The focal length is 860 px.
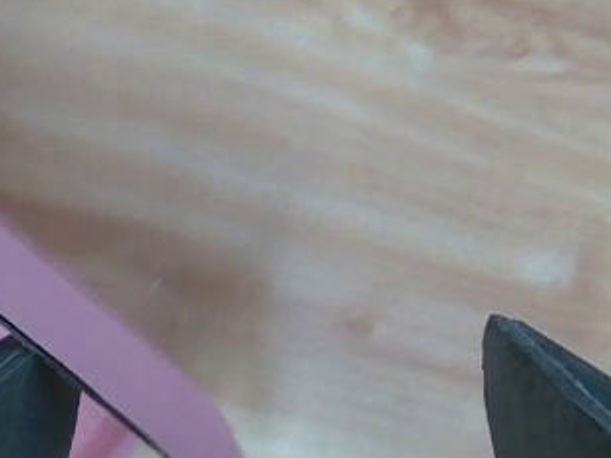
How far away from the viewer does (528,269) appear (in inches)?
10.93

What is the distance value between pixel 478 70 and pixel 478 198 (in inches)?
1.61

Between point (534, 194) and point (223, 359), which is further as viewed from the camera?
point (534, 194)

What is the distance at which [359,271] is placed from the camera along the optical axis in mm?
264

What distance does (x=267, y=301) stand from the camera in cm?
25.6

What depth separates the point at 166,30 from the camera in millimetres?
252

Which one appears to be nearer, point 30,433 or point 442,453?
point 30,433

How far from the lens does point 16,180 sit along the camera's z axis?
0.240m

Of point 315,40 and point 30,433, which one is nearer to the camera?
point 30,433

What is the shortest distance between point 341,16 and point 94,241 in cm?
10.2

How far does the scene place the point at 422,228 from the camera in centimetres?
27.0

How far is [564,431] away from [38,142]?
0.593ft

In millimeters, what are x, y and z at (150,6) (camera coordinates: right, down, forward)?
(-46, -65, 251)

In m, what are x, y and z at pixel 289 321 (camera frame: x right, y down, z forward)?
(-0.005, 0.028, 0.258)

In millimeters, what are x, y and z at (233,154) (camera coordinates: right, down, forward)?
(-22, -22, 256)

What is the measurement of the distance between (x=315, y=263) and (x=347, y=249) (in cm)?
1.1

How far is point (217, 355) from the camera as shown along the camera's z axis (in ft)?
0.827

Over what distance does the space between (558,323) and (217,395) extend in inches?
4.46

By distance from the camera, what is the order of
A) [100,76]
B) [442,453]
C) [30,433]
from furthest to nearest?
[442,453]
[100,76]
[30,433]

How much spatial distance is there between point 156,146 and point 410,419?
114 mm

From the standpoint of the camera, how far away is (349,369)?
10.31 inches

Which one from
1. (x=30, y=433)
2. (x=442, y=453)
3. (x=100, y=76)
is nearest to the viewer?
(x=30, y=433)

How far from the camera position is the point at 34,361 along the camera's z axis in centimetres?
12.3
